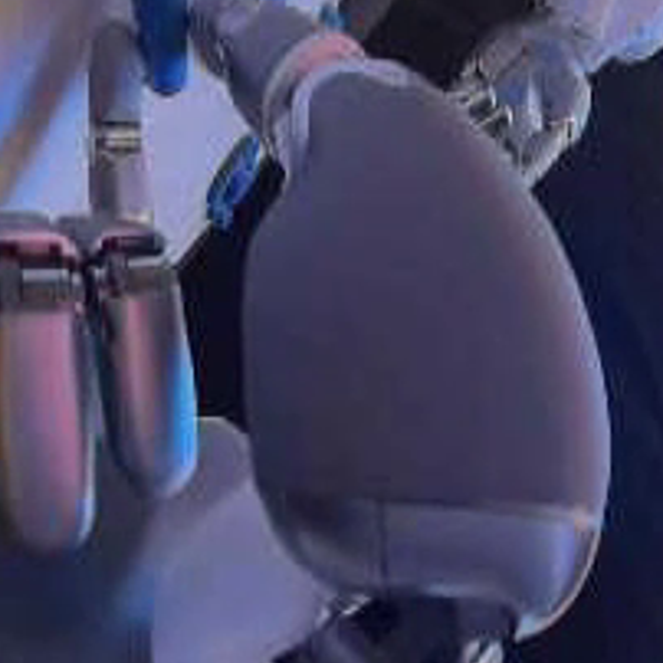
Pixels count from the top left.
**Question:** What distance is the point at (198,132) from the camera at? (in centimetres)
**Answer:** It's about 23cm away.

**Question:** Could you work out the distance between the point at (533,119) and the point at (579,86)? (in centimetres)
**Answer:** approx 5cm

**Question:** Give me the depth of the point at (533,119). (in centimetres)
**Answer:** 35cm, roughly.

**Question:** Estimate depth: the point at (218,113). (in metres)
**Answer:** Around 0.24m.

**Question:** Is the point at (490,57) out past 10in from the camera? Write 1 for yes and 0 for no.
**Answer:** 1

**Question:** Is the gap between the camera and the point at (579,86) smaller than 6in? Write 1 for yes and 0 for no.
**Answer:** 0

